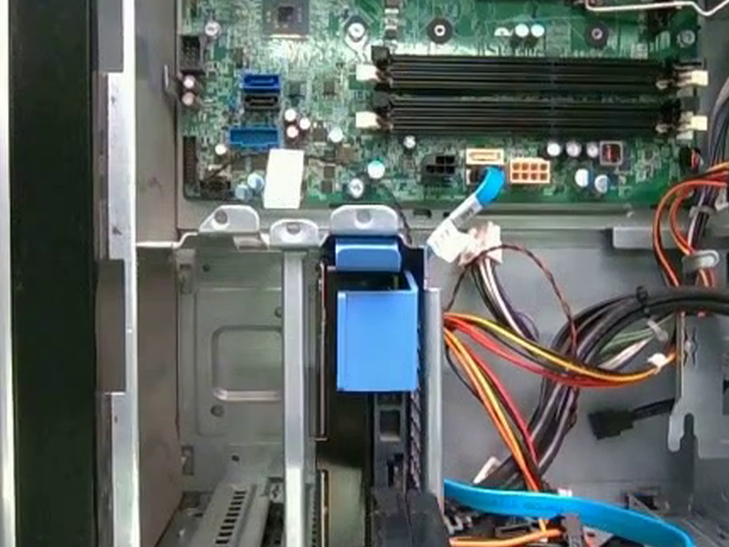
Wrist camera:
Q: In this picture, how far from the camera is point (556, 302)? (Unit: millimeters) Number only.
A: 333
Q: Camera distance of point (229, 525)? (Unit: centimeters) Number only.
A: 27.0
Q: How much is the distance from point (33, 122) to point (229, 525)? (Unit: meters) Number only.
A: 0.181
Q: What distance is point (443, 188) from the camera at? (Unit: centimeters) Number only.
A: 31.7
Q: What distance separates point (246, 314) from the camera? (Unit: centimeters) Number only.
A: 32.8
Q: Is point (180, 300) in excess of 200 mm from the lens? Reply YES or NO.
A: YES
